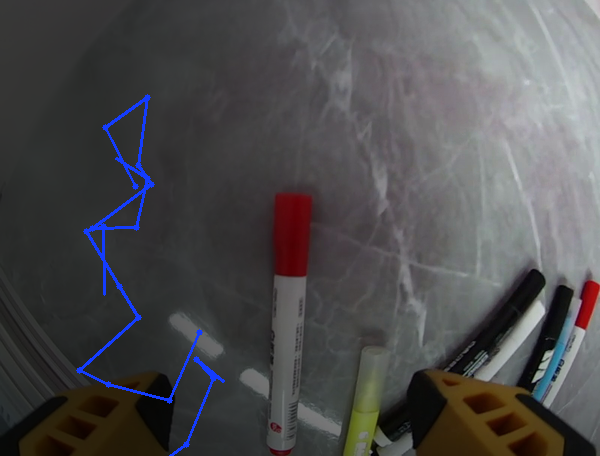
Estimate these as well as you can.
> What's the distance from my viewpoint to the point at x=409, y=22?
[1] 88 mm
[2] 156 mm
[2]
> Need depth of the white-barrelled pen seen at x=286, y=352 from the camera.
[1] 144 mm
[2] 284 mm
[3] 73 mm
[1]
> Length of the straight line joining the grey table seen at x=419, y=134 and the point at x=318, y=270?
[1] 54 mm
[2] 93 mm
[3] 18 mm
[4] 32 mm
[2]
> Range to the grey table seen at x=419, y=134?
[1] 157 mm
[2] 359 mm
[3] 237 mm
[1]
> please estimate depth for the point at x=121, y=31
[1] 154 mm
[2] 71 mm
[1]
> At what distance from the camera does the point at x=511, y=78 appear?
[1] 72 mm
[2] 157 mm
[2]
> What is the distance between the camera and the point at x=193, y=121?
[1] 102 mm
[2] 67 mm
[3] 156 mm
[3]
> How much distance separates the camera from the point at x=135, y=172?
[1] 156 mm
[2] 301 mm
[1]
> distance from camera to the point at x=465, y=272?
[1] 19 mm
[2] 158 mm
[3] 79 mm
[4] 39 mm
[2]
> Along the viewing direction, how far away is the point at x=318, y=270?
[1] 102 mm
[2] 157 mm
[2]
